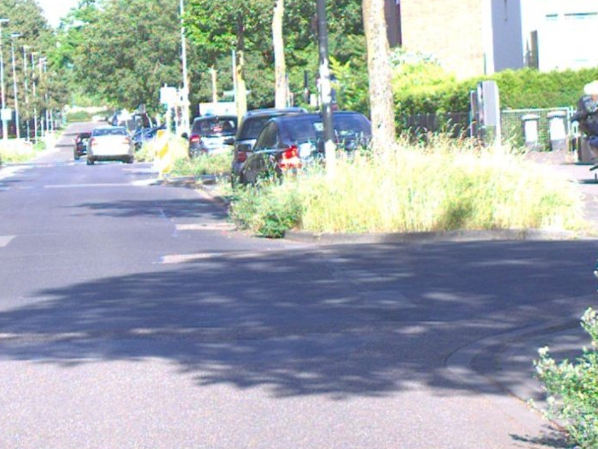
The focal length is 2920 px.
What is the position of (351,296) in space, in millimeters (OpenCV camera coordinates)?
(402, 547, 22428)

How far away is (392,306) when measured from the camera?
21.4m

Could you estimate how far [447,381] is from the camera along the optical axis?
1636cm

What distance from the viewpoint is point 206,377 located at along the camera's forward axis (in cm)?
1659

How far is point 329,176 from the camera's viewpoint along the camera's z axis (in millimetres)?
36685

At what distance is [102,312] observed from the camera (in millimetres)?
21314

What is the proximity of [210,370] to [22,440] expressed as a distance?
3491 mm

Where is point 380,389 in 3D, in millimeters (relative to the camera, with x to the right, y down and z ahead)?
(438, 881, 15794)

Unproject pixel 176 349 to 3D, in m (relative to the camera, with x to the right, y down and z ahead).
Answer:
(-0.77, 0.78, 18.41)

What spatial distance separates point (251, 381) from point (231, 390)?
56cm

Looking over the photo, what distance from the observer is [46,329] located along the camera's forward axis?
20.3 metres

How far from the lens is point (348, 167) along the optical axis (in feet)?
123

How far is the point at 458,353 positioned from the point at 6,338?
3.27 meters

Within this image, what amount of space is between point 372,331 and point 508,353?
4.77 feet

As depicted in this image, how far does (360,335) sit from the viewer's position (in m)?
19.3

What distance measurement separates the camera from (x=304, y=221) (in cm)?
3435

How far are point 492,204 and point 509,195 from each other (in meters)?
0.20
